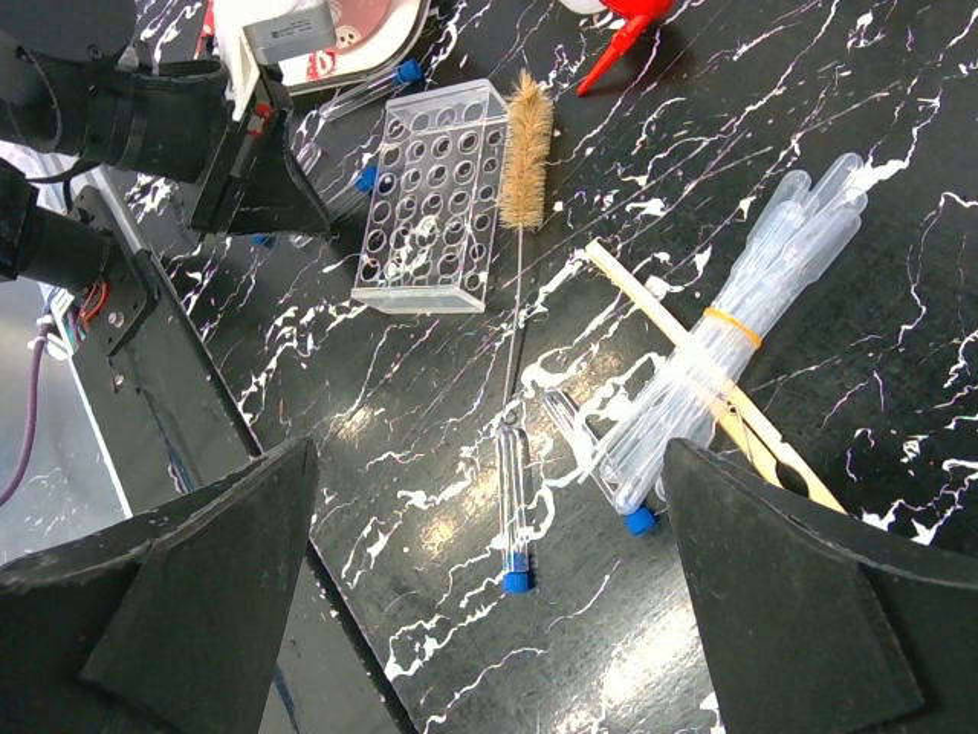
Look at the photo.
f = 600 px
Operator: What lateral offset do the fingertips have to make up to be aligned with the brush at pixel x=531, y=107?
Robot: 0.9 inches to the right.
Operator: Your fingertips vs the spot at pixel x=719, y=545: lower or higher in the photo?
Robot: Higher.
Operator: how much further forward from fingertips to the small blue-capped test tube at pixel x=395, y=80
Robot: Approximately 13.8 inches.
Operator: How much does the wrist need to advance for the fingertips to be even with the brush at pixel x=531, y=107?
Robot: Approximately 10.3 inches.
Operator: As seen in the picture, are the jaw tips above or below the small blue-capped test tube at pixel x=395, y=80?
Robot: Below.
